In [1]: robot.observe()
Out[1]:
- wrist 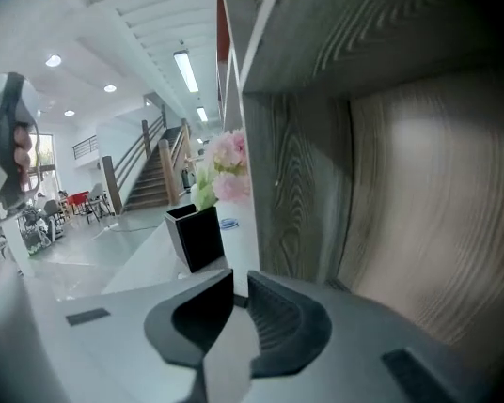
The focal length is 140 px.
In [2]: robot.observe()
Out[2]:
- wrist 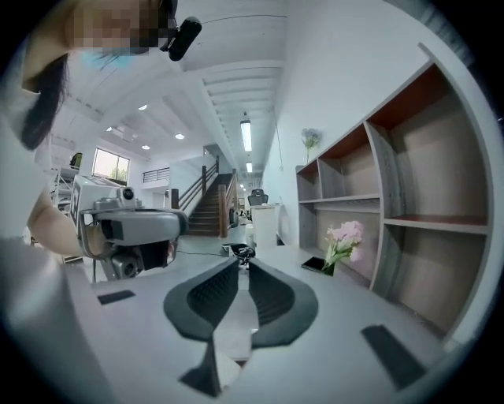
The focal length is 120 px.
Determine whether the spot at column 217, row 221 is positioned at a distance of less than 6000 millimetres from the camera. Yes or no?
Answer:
Yes.
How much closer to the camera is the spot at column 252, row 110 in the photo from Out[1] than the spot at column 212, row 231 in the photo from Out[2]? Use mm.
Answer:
2962
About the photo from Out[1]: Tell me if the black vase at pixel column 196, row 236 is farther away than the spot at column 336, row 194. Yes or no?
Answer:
Yes.
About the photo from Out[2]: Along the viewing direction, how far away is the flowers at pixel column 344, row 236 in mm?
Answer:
307
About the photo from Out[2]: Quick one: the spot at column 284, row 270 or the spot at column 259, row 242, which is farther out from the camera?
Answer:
spot at column 259, row 242
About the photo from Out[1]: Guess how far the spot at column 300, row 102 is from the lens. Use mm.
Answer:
129
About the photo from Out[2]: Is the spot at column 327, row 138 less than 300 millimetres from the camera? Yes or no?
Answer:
No.
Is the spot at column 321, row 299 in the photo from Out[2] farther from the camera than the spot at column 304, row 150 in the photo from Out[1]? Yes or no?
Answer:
Yes.
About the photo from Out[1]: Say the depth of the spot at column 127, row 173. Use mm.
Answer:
2805
